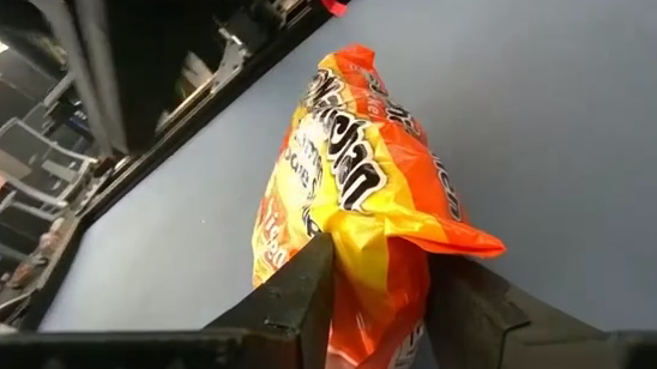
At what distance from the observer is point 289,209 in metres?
0.124

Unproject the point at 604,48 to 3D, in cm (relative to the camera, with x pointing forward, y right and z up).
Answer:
(14.3, 10.5, 5.2)

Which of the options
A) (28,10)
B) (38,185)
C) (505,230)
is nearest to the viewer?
(505,230)

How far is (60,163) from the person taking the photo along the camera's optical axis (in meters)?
3.404

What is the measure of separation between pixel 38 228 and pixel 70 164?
1.370 meters

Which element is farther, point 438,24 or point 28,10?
point 438,24

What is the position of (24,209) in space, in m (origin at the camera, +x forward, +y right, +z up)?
(3.323, -2.560, -0.208)

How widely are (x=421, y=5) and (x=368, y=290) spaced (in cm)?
23.6

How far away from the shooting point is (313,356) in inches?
2.64

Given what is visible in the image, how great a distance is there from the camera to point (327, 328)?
0.280ft

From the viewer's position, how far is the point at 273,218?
0.133 metres

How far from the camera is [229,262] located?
0.775 ft

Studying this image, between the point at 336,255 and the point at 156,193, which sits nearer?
the point at 336,255

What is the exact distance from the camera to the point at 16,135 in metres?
3.251

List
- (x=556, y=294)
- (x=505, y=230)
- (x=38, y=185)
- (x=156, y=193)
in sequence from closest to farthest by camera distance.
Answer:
(x=556, y=294)
(x=505, y=230)
(x=156, y=193)
(x=38, y=185)

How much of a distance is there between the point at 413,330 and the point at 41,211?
4.099 metres

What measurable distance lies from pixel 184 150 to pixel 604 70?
395mm

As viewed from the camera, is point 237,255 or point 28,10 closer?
point 28,10

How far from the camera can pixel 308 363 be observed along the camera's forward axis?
0.064 meters

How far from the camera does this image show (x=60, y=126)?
367.2 centimetres

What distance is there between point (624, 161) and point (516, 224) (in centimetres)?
3.7

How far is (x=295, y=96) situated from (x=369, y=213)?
0.800 ft

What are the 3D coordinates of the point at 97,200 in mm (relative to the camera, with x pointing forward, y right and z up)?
(535, -314, -22)
